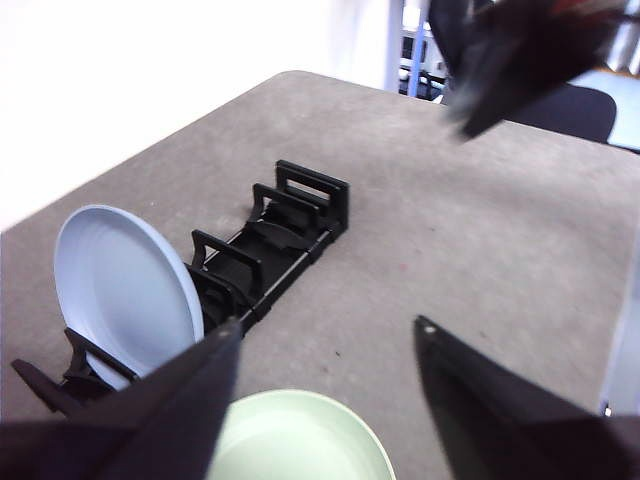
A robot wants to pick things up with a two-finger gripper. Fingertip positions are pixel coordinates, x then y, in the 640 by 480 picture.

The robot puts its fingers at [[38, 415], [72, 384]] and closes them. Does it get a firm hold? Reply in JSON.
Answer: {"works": true}

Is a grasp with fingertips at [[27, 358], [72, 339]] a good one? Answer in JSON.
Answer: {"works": false, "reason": "misses"}

